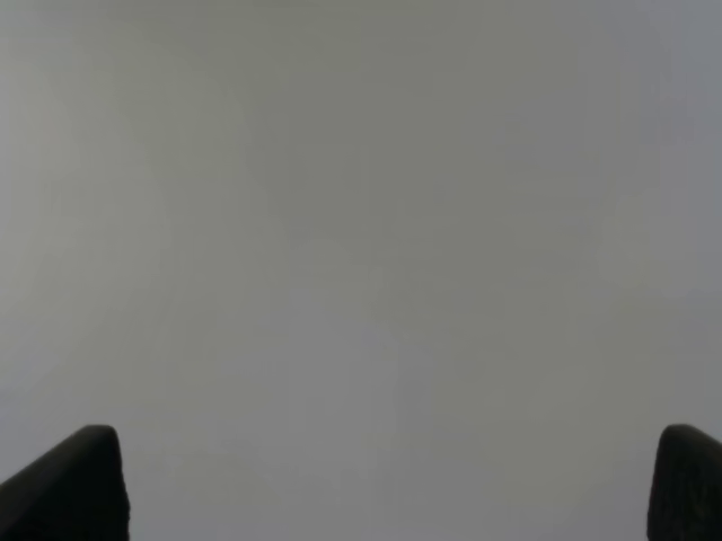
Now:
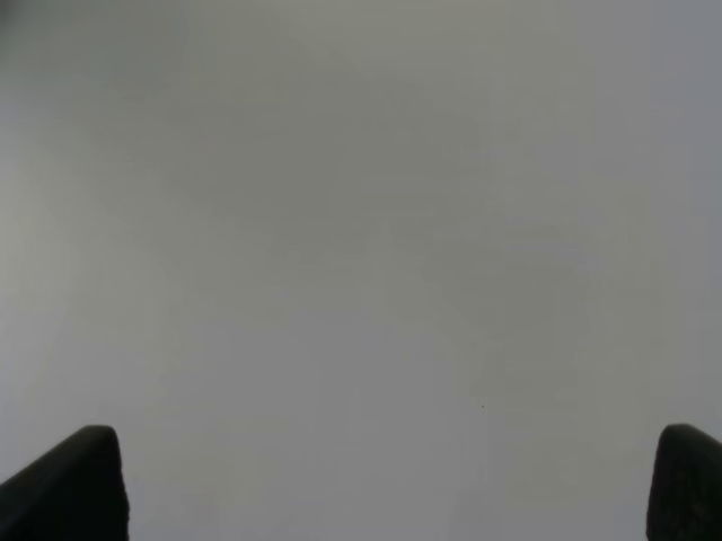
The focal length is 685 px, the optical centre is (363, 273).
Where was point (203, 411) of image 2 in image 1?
[131, 315]
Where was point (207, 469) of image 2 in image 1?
[136, 374]
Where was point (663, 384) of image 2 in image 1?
[612, 302]
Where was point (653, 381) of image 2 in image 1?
[603, 298]
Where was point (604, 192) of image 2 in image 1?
[582, 89]
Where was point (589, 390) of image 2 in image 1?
[538, 306]
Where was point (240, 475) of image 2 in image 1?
[173, 380]
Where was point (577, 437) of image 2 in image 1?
[520, 352]
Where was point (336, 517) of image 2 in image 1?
[273, 424]
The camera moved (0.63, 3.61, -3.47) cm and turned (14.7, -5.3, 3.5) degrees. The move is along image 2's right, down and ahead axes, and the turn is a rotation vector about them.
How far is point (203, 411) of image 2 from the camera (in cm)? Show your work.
Match in image 1: (131, 315)
Lens distortion: small
Corrected for the turn = (131, 315) rotated by (-14.7, 5.3, -3.5) degrees = (198, 508)
Parallax in y = 508 - 411 = 97 px
Pixels from centre = 508 - 273 = 235 px
Depth = (focal length × move down - pixels from centre × move ahead) / parallax = (685 × 3.61 - 235 × (-3.47)) / 97 = (2472.85 - (-815.45)) / 97 = 3288.3 / 97 = 33.9 cm
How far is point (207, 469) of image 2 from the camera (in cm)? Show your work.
Match in image 1: (136, 374)
Lens distortion: small
Corrected for the turn = (136, 374) rotated by (-14.7, 5.3, -3.5) degrees = (203, 573)
Parallax in y = 573 - 469 = 104 px
Pixels from centre = 573 - 273 = 300 px
Depth = (focal length × move down - pixels from centre × move ahead) / parallax = (685 × 3.61 - 300 × (-3.47)) / 104 = (2472.85 - (-1041)) / 104 = 3513.85 / 104 = 33.8 cm
